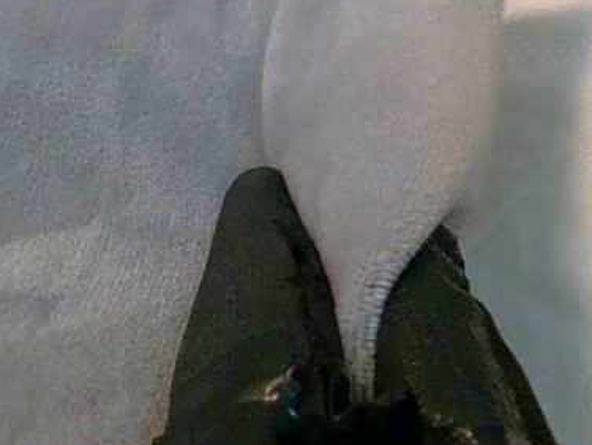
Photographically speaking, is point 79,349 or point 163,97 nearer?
point 79,349

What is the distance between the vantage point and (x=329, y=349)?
0.208 feet

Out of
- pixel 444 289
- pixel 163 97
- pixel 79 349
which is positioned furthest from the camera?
pixel 163 97

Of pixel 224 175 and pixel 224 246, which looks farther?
pixel 224 175

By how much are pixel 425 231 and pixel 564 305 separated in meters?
0.194

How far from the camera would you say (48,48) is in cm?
11.3

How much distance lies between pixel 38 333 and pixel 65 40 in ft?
0.185

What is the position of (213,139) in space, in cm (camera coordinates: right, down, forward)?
(-1.4, -1.4, 10.8)

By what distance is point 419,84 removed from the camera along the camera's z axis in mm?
79

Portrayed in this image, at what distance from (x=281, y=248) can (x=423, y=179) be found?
0.057 feet

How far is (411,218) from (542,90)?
0.279 metres

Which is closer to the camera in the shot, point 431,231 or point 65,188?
point 431,231

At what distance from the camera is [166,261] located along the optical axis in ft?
0.314

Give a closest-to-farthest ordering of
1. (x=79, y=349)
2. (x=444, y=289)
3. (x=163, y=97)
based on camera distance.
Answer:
(x=444, y=289), (x=79, y=349), (x=163, y=97)

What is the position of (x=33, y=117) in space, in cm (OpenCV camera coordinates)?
(-4.5, -1.8, 10.7)

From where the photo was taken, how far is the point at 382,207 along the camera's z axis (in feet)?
0.230

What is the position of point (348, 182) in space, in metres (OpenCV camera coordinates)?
(0.006, -0.005, 0.076)

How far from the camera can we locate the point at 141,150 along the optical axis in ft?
0.353

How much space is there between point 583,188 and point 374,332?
0.783ft

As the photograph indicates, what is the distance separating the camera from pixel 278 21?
0.363ft

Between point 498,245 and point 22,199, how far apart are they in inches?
8.17

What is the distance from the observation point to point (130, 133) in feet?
0.357

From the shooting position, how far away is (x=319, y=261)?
0.072 metres
